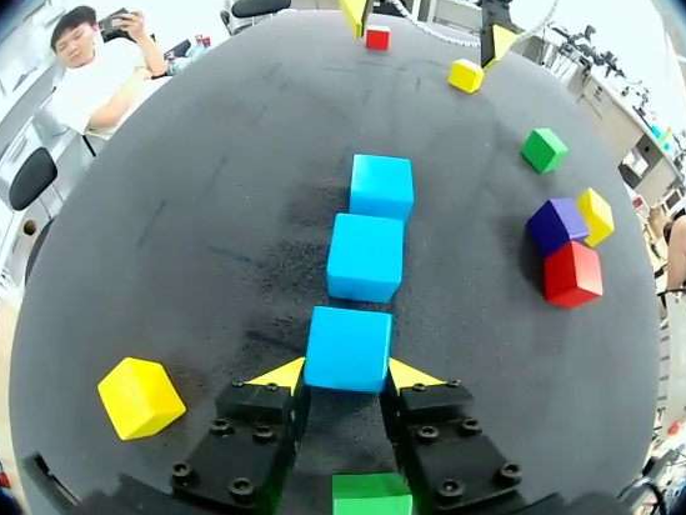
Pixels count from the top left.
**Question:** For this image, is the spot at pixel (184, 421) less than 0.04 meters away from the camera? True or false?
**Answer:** False

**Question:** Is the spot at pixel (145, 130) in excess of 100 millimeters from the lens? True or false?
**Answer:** True

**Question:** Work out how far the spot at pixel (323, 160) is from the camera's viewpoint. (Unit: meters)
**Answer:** It's 0.170 meters away.

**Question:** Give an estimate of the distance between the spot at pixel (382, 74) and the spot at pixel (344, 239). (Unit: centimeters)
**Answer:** Looks like 23.5 centimeters.

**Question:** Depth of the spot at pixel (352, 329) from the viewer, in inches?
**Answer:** I'd say 3.7 inches.

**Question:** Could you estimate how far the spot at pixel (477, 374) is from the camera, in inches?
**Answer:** It's 4.4 inches away.

